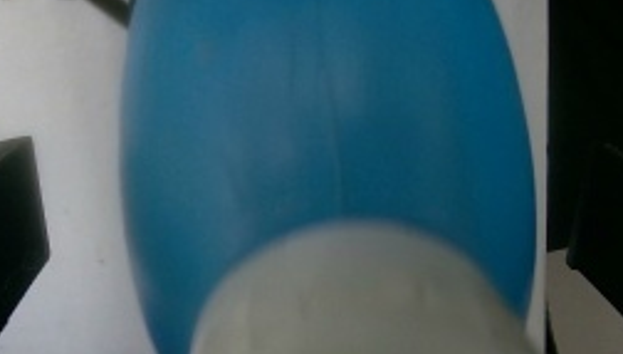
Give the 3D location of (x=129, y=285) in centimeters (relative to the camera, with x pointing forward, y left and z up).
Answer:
(27.7, 9.5, -5.7)

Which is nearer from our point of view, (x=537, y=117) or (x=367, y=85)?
(x=367, y=85)

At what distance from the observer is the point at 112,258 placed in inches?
10.70

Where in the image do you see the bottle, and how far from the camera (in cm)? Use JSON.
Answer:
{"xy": [322, 77], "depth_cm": 4.5}

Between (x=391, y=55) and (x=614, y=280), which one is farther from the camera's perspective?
(x=614, y=280)

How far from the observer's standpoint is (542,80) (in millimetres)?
245

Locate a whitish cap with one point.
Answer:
(372, 337)

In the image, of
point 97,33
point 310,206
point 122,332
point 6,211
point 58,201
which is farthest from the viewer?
point 122,332

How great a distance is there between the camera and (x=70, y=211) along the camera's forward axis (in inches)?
10.32

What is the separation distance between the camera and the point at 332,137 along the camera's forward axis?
0.147 feet

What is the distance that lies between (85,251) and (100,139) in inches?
2.44

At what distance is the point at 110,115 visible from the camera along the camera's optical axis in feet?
0.804

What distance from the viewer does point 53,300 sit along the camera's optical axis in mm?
280

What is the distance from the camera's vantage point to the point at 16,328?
0.286 metres

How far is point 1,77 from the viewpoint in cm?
23.7

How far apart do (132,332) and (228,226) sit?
0.271 m

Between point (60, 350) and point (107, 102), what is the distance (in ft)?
0.480

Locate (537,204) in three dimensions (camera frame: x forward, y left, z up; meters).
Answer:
(0.268, -0.106, -0.012)
